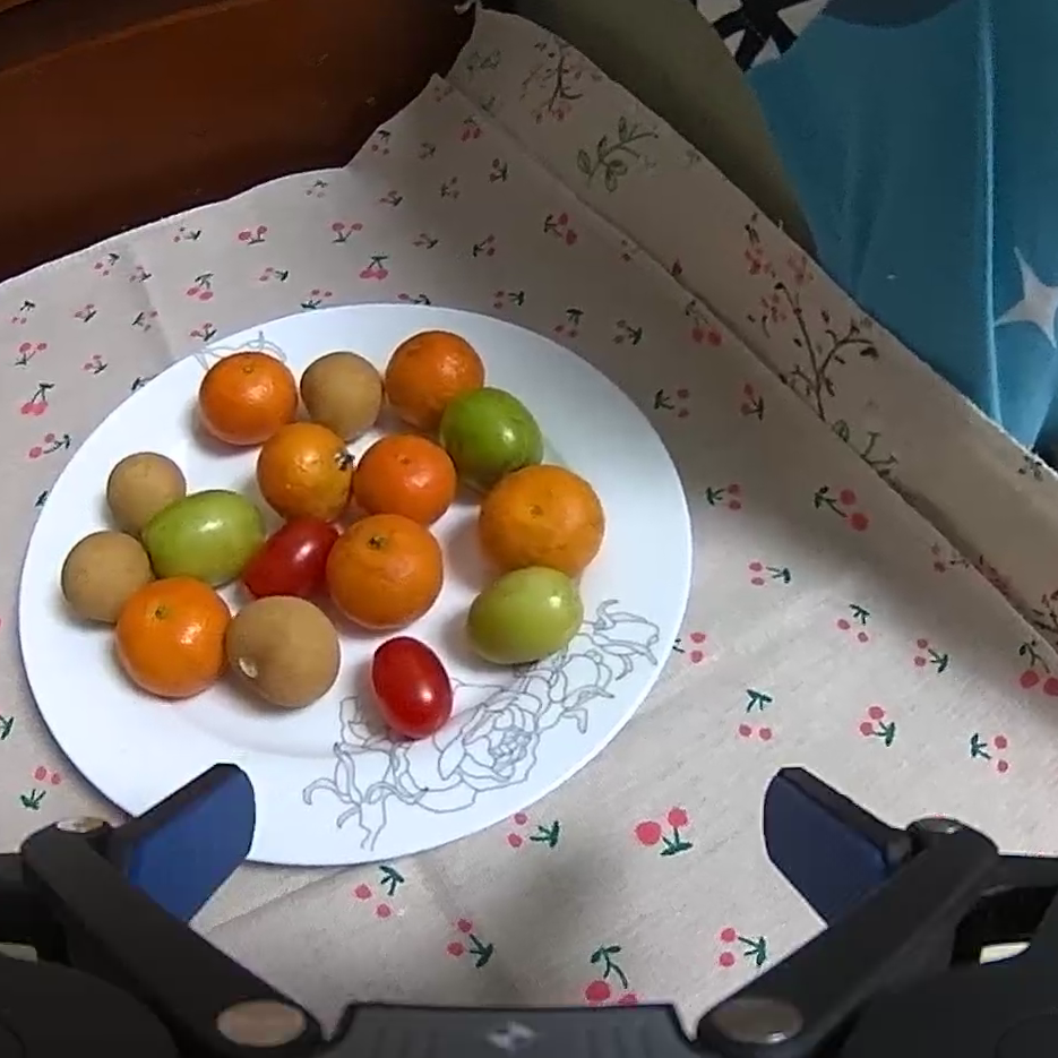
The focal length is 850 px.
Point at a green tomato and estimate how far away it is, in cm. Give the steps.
Pixel: (529, 610)
Endpoints: (468, 627), (582, 604)
Size in the image = sqrt((582 - 468)^2 + (627 - 604)^2) = 116 px
Real size: about 3.0 cm
Distance = focal length * real size / size in the image = 850 * 3.0 / 116 = 22.0 cm
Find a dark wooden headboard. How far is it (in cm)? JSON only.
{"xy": [152, 49], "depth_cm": 31.4}
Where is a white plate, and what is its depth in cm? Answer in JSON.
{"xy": [340, 794], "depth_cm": 20.1}
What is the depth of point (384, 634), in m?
0.24
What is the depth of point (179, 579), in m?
0.22
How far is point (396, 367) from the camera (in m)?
0.27
